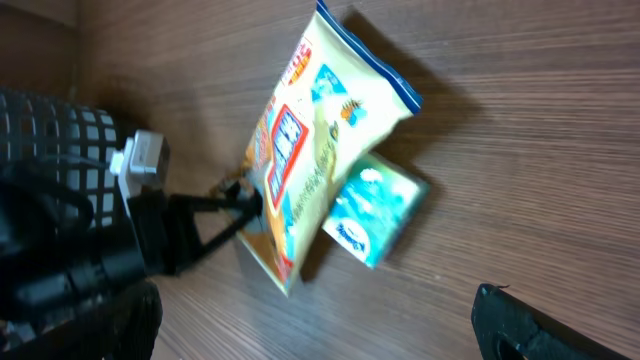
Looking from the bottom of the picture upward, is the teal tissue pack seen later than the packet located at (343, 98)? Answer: No.
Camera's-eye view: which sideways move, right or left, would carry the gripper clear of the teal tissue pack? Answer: Left.
